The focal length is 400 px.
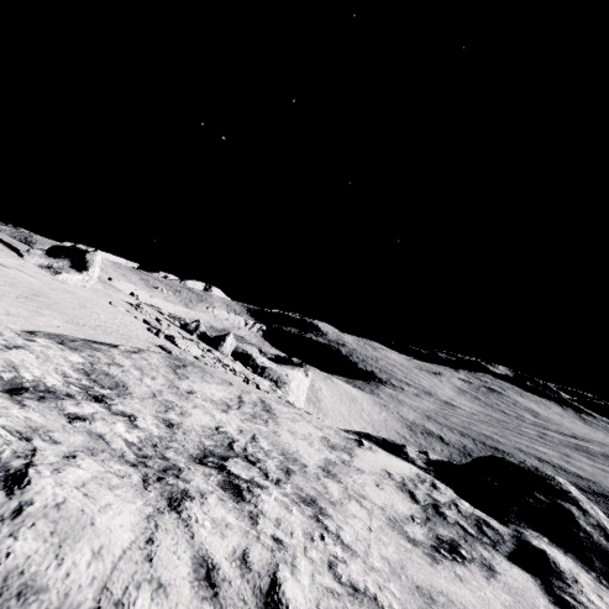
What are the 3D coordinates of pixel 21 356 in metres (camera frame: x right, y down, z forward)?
(-4.55, 0.86, 6.63)

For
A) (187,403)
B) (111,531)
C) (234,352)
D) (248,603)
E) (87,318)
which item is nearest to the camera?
(111,531)

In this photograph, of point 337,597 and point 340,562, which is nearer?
point 337,597

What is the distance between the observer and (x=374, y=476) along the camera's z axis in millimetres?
9940

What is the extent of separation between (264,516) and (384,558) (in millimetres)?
2331

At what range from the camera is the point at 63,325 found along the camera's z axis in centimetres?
1262

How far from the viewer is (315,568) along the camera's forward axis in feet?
16.6

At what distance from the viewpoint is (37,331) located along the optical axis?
34.2 feet

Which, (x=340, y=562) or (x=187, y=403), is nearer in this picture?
(x=340, y=562)

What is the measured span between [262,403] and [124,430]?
603 centimetres

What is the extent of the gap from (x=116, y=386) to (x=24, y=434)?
4135 millimetres

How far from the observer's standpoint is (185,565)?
12.6ft

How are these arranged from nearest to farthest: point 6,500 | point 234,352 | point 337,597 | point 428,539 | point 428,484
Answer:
point 6,500, point 337,597, point 428,539, point 428,484, point 234,352

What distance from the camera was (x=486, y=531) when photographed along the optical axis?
363 inches

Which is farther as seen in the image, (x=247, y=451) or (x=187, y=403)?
(x=187, y=403)

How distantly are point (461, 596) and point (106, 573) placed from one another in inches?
229

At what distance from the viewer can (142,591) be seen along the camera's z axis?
3.40 meters

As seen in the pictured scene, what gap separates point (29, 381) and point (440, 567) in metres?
7.56

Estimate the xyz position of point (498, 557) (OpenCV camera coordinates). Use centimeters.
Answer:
(427, 557, 843)

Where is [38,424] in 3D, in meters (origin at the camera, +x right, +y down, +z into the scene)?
(-3.08, 1.41, 4.77)

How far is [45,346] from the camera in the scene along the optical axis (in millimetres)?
8284

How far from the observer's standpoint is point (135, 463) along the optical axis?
17.4ft

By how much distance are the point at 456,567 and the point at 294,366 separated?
2386 inches
